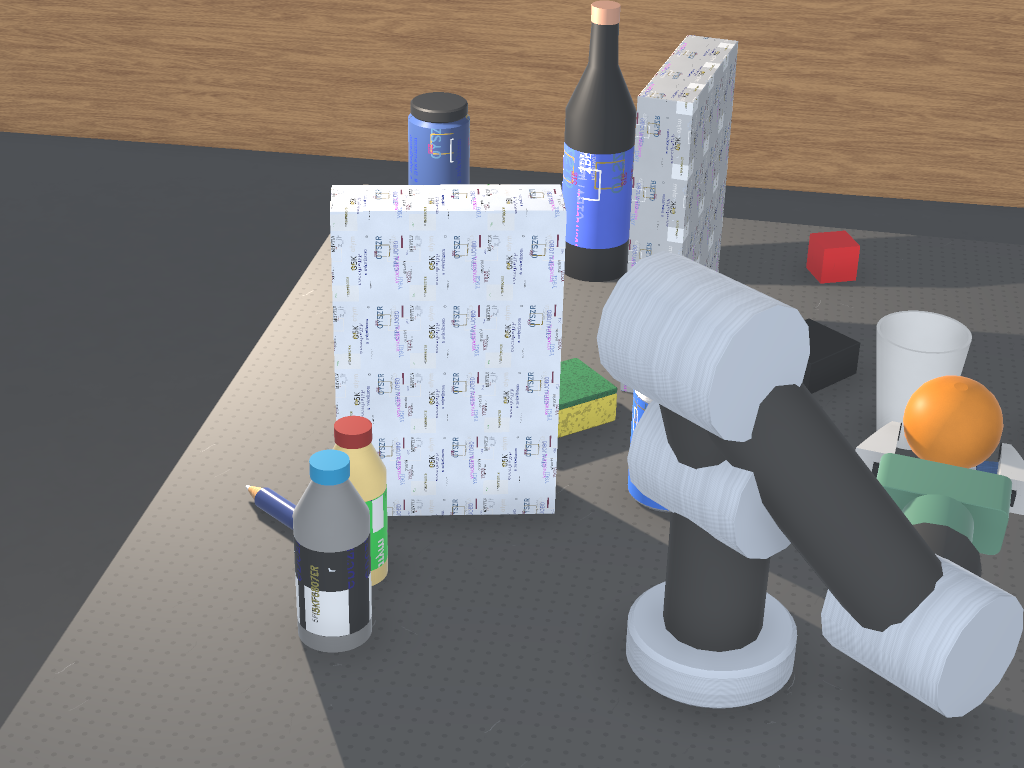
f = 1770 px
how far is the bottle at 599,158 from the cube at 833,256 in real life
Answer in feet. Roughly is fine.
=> 1
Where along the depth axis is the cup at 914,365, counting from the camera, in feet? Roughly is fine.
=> 5
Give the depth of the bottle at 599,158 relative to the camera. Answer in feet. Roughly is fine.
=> 6
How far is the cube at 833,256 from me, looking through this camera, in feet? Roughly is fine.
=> 6
